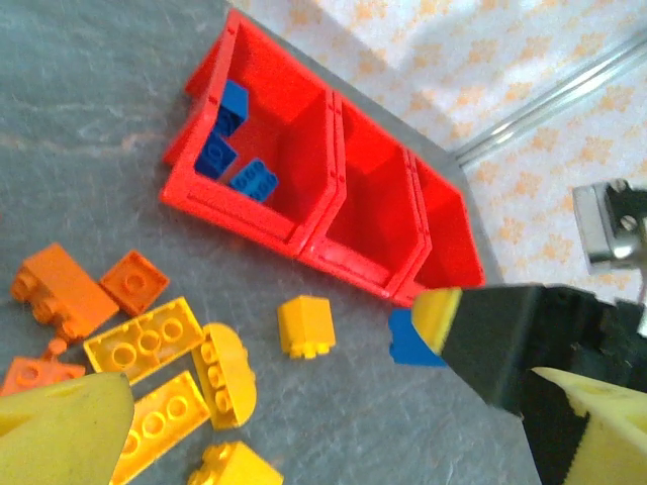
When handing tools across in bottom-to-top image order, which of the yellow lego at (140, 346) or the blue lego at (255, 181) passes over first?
the yellow lego

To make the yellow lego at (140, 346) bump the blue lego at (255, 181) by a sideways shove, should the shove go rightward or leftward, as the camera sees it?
rightward

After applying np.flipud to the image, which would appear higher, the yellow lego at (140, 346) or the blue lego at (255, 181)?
the yellow lego

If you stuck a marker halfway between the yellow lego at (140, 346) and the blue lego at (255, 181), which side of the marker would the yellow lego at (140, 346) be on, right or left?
left

